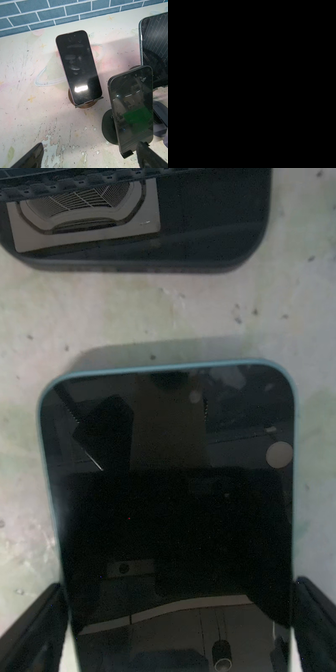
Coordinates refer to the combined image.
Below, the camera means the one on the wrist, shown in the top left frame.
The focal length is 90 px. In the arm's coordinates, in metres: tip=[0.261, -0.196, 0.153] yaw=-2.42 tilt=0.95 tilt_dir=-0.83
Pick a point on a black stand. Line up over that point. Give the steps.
Black stand: at (108, 127)
Where the gripper would land: (89, 145)
Error right in the picture ≈ 0.048 m
Error up in the picture ≈ 0.036 m
Picture right, in the arm's axes = (cos(yaw), sin(yaw)) = (cos(-2.42), sin(-2.42)) = (-0.751, -0.661)
Picture up, in the arm's axes = (-sin(yaw), cos(yaw)) = (0.661, -0.751)
Move = error right * picture right + error up * picture up = 0.048 * (-0.751, -0.661) + 0.036 * (0.661, -0.751) = (-0.012, -0.059) m
New position = tip + move = (0.261, -0.196) + (-0.012, -0.059) = (0.249, -0.255) m
Length of the move = sqrt((-0.012)^2 + (-0.059)^2) = 0.060 m
Lined up already (within 0.02 m)? 0.060 >= 0.02, so no
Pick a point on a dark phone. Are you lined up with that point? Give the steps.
Dark phone: at (131, 107)
Where the gripper would land: (89, 145)
Error right in the picture ≈ 0.068 m
Error up in the picture ≈ 0.050 m
Picture right, in the arm's axes = (cos(yaw), sin(yaw)) = (cos(-2.42), sin(-2.42)) = (-0.751, -0.661)
Picture up, in the arm's axes = (-sin(yaw), cos(yaw)) = (0.661, -0.751)
Move = error right * picture right + error up * picture up = 0.068 * (-0.751, -0.661) + 0.050 * (0.661, -0.751) = (-0.018, -0.082) m
New position = tip + move = (0.261, -0.196) + (-0.018, -0.082) = (0.243, -0.278) m
Length of the move = sqrt((-0.018)^2 + (-0.082)^2) = 0.084 m
Lined up (within 0.02 m)? 0.084 >= 0.02, so no
